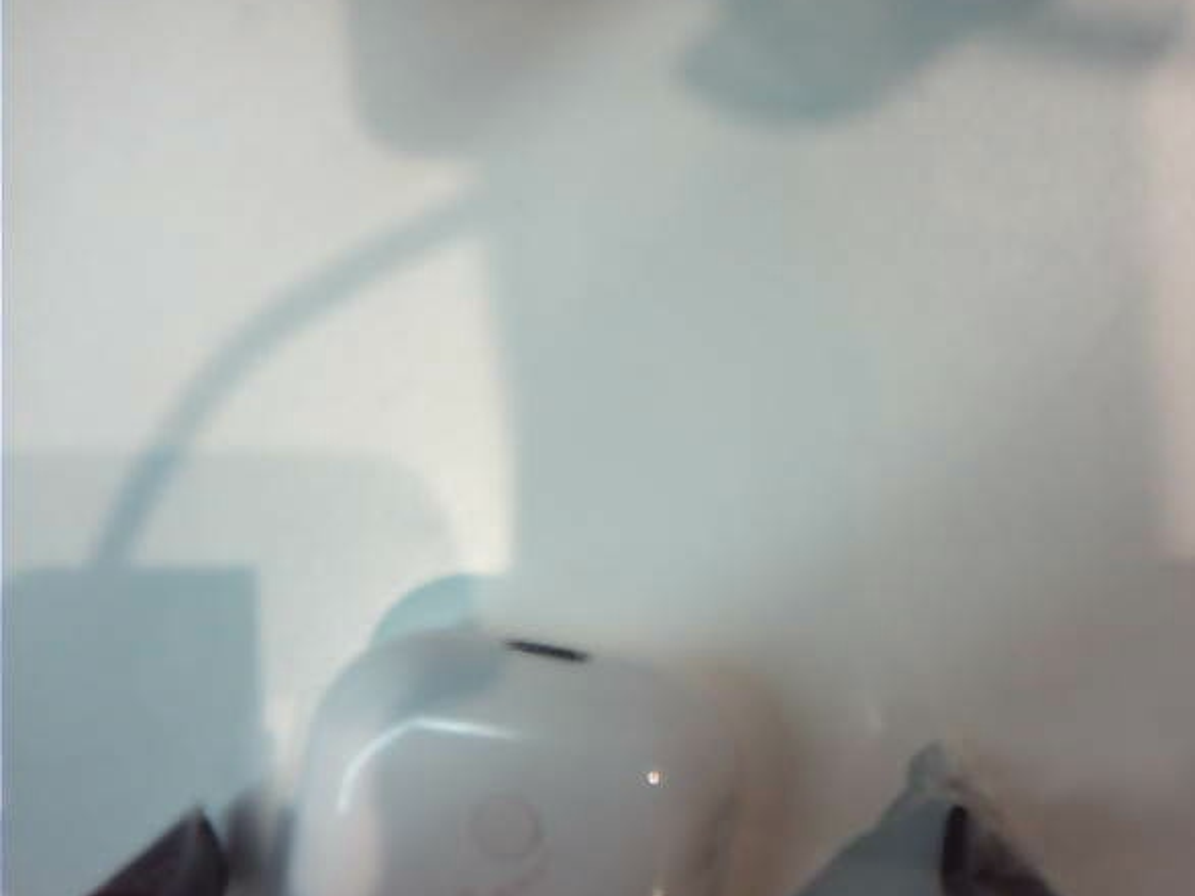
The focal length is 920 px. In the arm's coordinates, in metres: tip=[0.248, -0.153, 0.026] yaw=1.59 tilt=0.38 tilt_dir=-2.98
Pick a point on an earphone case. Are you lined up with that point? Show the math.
Earphone case: pixel (512, 807)
Spot straight below the gripper: (579, 851)
Gap right in the image ~ -0.005 m
Gap up in the image ~ 0.009 m
Image right, in the arm's axes = (cos(yaw), sin(yaw)) = (cos(1.59), sin(1.59)) = (-0.019, 1.000)
Image up, in the arm's axes = (-sin(yaw), cos(yaw)) = (-1.000, -0.019)
Move = gap right * image right + gap up * image up = -0.005 * (-0.019, 1.000) + 0.009 * (-1.000, -0.019) = (-0.009, -0.005) m
Goal = tip + move = (0.248, -0.153) + (-0.009, -0.005) = (0.239, -0.158) m
Distance to move = sqrt((-0.009)**2 + (-0.005)**2) = 0.010 m
Lined up (within 0.02 m)? 0.010 < 0.02, so yes
